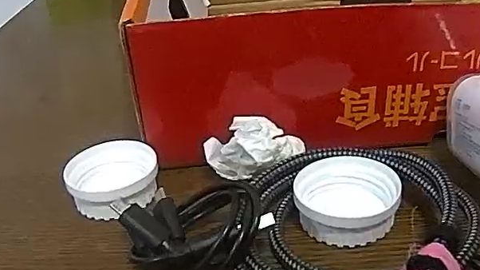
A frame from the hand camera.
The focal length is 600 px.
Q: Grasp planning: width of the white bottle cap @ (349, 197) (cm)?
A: approximately 3.8 cm
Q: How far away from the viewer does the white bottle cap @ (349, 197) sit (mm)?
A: approximately 217 mm
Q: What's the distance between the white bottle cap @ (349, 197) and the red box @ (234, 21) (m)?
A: approximately 0.083 m
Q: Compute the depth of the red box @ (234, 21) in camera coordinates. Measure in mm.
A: approximately 229 mm
